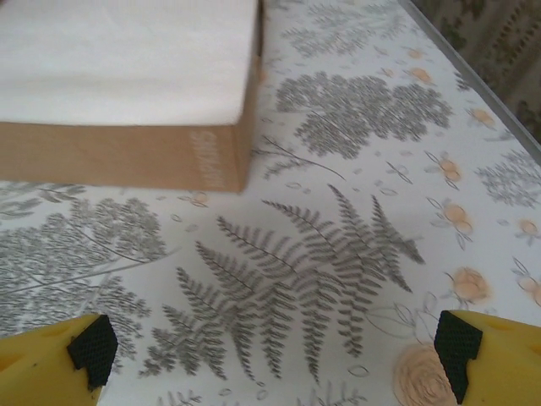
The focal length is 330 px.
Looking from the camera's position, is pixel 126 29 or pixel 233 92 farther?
pixel 126 29

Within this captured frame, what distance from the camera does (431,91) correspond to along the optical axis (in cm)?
25.9

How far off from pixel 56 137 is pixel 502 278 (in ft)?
0.829

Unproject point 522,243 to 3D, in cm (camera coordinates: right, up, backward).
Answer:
(14.7, -2.4, -19.1)

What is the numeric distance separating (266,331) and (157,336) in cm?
5.4

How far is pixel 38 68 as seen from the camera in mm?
202

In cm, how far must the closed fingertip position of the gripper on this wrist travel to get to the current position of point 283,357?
7.7

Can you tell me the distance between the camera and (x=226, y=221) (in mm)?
198

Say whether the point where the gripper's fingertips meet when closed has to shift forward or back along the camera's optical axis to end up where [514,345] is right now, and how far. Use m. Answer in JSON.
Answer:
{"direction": "back", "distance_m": 0.024}

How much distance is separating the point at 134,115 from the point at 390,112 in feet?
0.589

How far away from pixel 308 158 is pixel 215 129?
3.26 inches

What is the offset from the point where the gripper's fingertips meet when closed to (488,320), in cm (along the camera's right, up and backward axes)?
(5.3, 0.6, 1.1)

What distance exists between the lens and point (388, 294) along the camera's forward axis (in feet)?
0.575

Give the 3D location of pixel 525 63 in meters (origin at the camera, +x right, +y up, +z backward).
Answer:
(0.226, 0.124, -0.293)

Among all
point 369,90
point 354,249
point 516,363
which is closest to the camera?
point 516,363

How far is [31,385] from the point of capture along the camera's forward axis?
0.063 m

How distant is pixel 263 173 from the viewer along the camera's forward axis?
8.51 inches

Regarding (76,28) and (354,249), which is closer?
(354,249)

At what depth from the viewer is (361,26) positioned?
0.306 meters

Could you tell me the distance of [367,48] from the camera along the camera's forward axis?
28.8 centimetres

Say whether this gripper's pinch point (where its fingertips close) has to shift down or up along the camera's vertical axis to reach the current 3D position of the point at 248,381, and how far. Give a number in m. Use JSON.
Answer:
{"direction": "down", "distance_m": 0.048}

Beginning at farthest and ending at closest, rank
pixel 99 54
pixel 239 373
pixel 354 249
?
pixel 99 54 → pixel 354 249 → pixel 239 373

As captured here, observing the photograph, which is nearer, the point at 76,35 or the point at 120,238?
the point at 120,238

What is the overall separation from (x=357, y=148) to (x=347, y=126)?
21 mm

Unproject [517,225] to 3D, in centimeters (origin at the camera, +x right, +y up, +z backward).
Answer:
(14.8, -1.4, -19.7)

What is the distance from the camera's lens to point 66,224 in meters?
0.196
